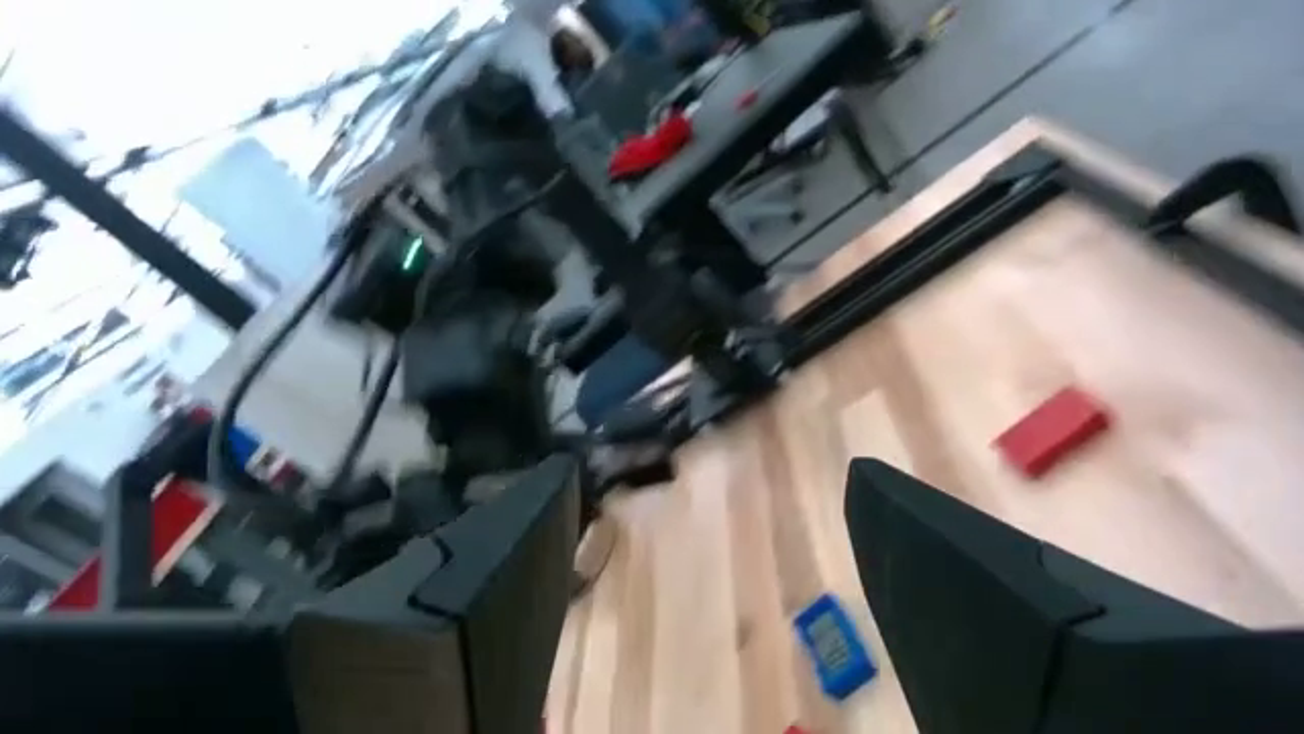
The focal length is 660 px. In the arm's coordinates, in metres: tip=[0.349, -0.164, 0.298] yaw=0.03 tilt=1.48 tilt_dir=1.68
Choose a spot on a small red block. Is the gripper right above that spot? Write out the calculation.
Small red block: pixel (1070, 416)
Going straight down, the gripper lands: below the image
Offset right in the image ≈ 0.099 m
Offset up in the image ≈ 0.276 m
Image right, in the arm's axes = (cos(yaw), sin(yaw)) = (cos(0.03), sin(0.03)) = (1.000, 0.030)
Image up, in the arm's axes = (-sin(yaw), cos(yaw)) = (-0.030, 1.000)
Move = offset right × image right + offset up × image up = 0.099 × (1.000, 0.030) + 0.276 × (-0.030, 1.000) = (0.091, 0.279) m
New position = tip + move = (0.349, -0.164) + (0.091, 0.279) = (0.440, 0.115) m
Length of the move = √(0.091² + 0.279²) = 0.293 m
Lined up (within 0.02 m)? 0.293 ≥ 0.02, so no
